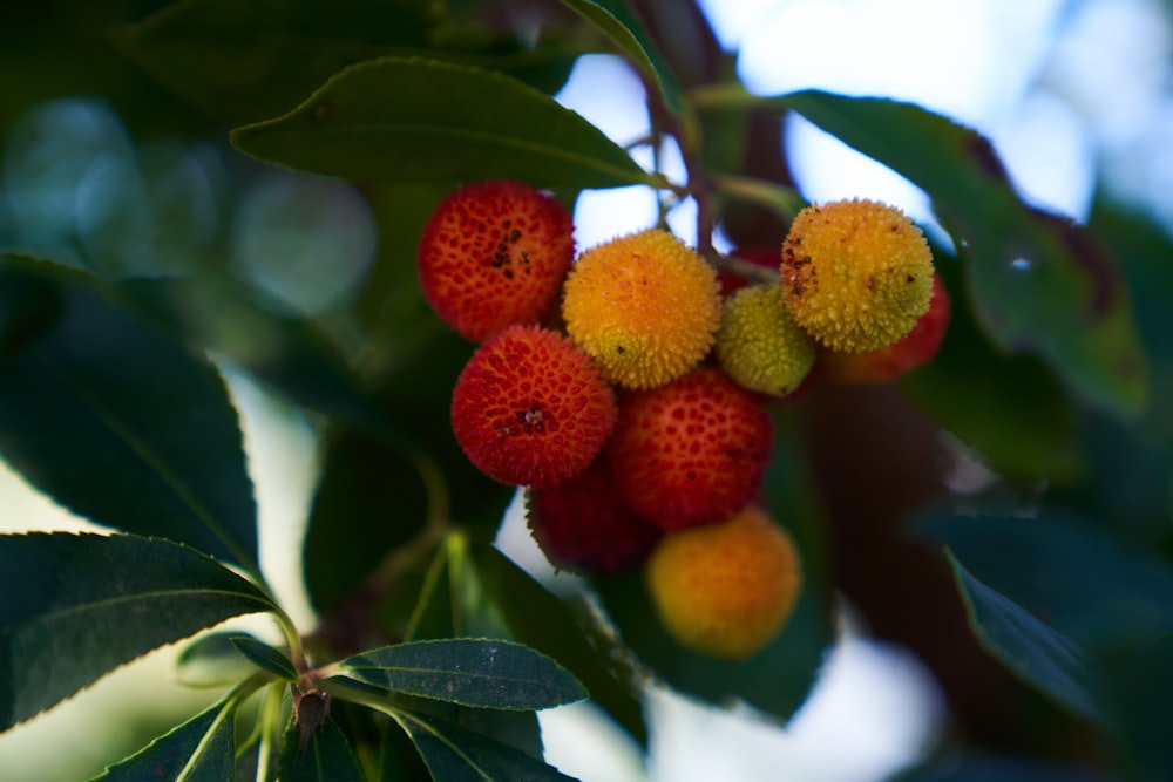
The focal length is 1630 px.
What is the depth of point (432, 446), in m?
0.263
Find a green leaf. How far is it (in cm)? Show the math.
Pixel: (440, 131)
Edge pixels: (239, 128), (655, 177)
Apparent span = √((655 − 239)² + (177 − 128)²) = 419 px
Actual span ≈ 5.5 cm
Distance from the camera = focal length × actual span / apparent span = 1630 × 5.5 / 419 = 21.4 cm
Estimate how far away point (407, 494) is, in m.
0.269
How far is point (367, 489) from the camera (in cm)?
26.9
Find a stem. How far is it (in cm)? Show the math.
Pixel: (760, 194)
Edge pixels: (710, 176), (805, 205)
Apparent span = √((805 − 710)² + (205 − 176)²) = 99 px
Actual span ≈ 1.4 cm
Distance from the camera = focal length × actual span / apparent span = 1630 × 1.4 / 99 = 23.1 cm
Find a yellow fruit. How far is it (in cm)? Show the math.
Pixel: (642, 307)
Edge pixels: (570, 270), (711, 345)
Apparent span = √((711 − 570)² + (345 − 270)²) = 160 px
Actual span ≈ 2.0 cm
Distance from the camera = focal length × actual span / apparent span = 1630 × 2.0 / 160 = 20.4 cm
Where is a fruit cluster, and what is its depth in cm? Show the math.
Pixel: (663, 383)
Edge pixels: (470, 360), (926, 360)
Apparent span = 926 − 470 = 456 px
Actual span ≈ 5.9 cm
Distance from the camera = focal length × actual span / apparent span = 1630 × 5.9 / 456 = 21.1 cm
